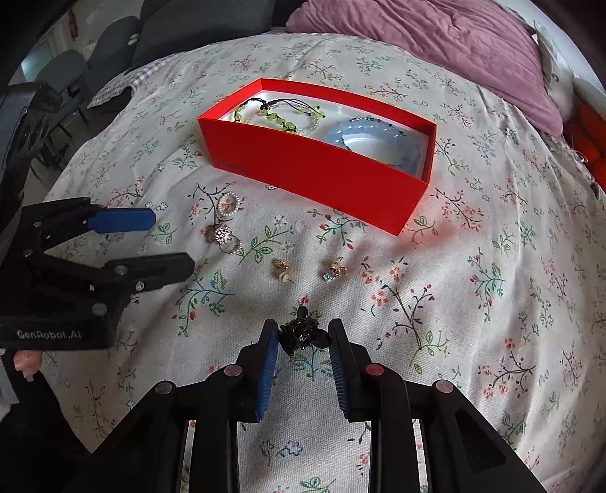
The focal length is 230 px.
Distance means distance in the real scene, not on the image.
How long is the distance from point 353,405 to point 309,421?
0.198 feet

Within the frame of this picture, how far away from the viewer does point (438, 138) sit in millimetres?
209

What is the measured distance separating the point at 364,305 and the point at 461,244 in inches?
3.78

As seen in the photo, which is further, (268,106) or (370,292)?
(268,106)

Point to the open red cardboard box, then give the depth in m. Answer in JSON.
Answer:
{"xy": [322, 175], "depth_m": 0.149}

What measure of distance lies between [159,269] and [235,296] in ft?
0.176

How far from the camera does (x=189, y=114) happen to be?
24.2 cm

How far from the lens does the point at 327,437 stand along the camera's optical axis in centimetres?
10.2

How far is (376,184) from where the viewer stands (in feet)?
0.438

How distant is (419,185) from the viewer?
117mm

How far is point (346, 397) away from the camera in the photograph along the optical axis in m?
0.068

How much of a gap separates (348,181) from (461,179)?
147 mm

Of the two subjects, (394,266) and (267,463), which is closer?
(267,463)

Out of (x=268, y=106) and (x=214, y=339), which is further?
(x=268, y=106)

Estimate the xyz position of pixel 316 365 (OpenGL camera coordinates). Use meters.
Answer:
(0.007, -0.056, -0.126)

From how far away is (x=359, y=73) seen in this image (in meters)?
0.256

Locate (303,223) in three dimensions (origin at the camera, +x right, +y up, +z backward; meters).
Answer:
(-0.001, 0.031, -0.165)

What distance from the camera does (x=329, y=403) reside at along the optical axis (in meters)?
0.112

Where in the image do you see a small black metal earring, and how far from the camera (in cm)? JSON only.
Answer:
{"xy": [301, 334], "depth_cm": 11.1}
